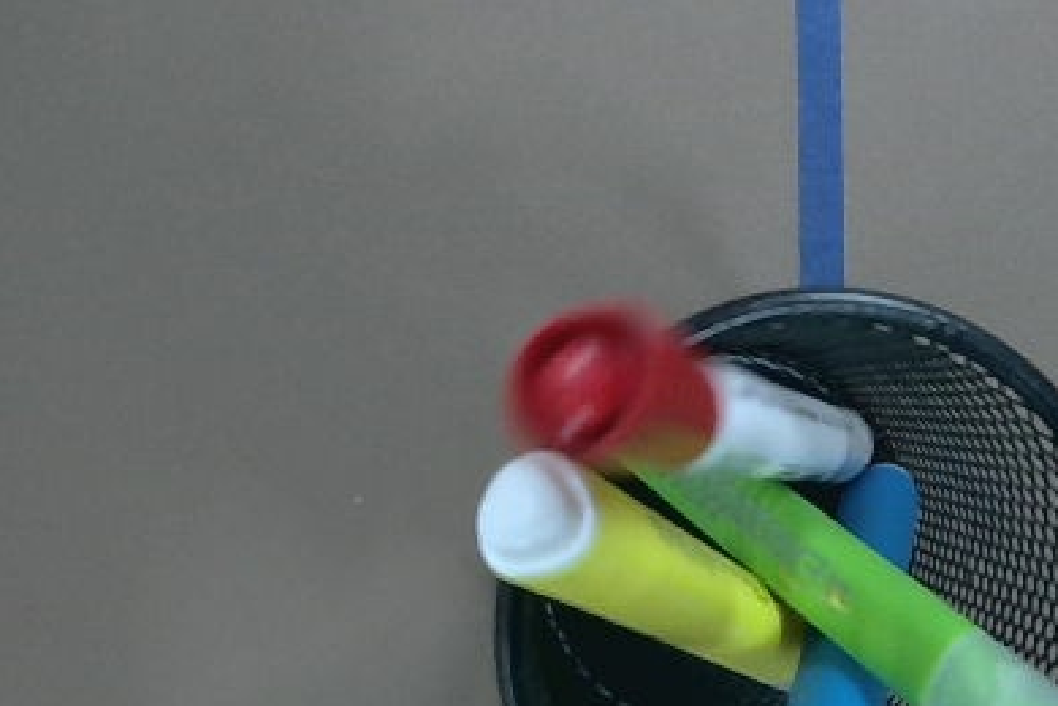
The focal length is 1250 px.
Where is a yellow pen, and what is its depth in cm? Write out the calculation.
Pixel: (562, 533)
Endpoints: (618, 624), (669, 522)
Span in pixels = √((669 − 618)² + (624 − 522)²) = 114 px
Actual span ≈ 1.4 cm
Depth = focal length × actual span ÷ span in pixels = 1250 × 1.4 ÷ 114 = 15.4 cm
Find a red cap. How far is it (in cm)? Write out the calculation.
Pixel: (611, 384)
Endpoints: (613, 305), (613, 462)
Span in pixels = 462 − 305 = 157 px
Actual span ≈ 1.9 cm
Depth = focal length × actual span ÷ span in pixels = 1250 × 1.9 ÷ 157 = 15.1 cm
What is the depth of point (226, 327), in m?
0.254
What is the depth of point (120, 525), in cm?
24.8
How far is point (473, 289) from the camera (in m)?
0.261
